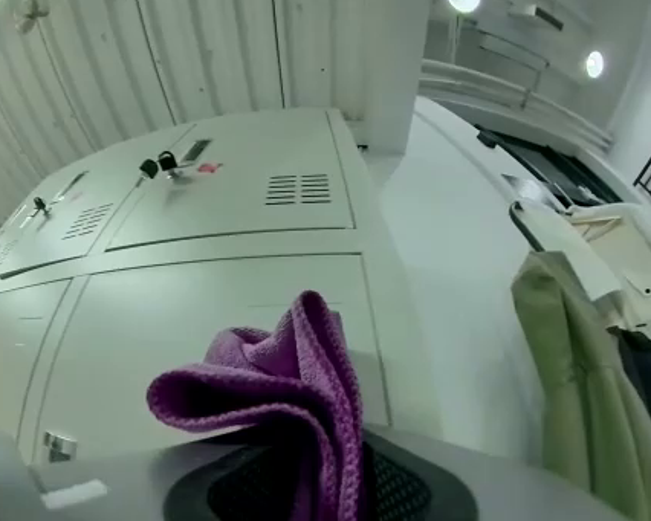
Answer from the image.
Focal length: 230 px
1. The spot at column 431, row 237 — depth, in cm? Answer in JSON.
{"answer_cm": 90.8}
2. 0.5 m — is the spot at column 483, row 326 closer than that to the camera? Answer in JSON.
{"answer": false}
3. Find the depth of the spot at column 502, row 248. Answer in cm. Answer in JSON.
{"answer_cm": 88.4}
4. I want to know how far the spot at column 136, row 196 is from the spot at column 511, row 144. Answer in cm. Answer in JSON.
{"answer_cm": 494.2}
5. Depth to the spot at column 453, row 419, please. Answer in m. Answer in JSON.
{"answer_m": 0.447}
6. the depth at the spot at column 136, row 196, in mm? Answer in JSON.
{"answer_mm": 269}
